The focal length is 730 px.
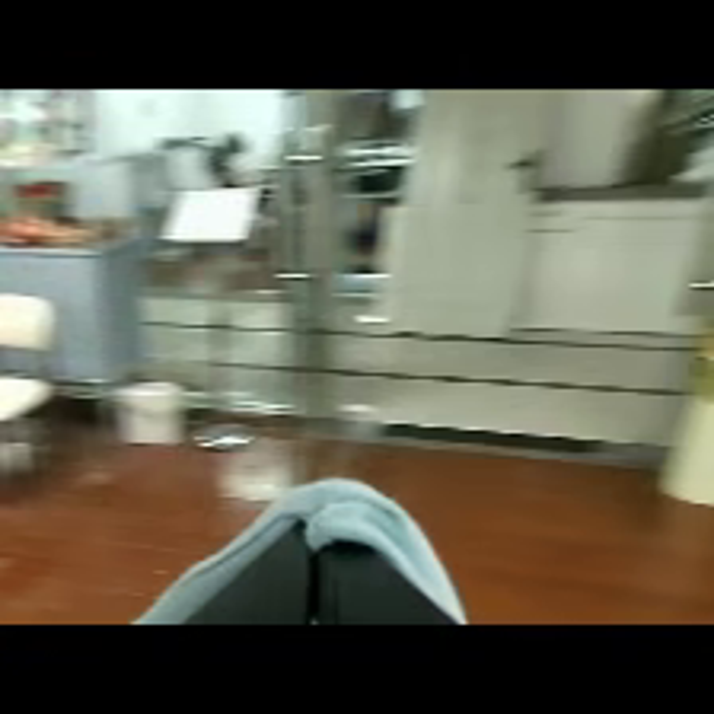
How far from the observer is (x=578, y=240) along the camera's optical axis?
1.360m

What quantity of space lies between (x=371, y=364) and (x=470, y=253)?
1.252ft

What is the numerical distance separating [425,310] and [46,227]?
2.847 ft

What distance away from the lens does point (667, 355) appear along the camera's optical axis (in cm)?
148.0

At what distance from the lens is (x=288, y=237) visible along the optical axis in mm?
1515

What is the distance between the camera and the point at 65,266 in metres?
1.645

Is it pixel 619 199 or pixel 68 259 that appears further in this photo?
pixel 68 259

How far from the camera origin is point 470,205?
1349 mm

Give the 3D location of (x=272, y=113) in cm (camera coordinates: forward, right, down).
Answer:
(140.8, -7.2, -54.8)

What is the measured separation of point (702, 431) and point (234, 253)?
1.009 m

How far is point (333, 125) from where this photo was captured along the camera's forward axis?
4.512 feet

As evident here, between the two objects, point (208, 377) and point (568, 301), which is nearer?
point (568, 301)

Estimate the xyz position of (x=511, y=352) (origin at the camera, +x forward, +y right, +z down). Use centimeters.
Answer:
(157.4, 43.5, -9.8)

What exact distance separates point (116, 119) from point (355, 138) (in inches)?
20.01

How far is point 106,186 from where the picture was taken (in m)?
1.573

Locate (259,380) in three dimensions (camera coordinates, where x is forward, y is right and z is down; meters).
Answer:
(1.749, -0.119, -0.040)

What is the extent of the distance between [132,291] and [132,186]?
250mm

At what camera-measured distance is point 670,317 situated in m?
1.389

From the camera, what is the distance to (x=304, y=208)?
1.467 metres

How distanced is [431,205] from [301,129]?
0.291m
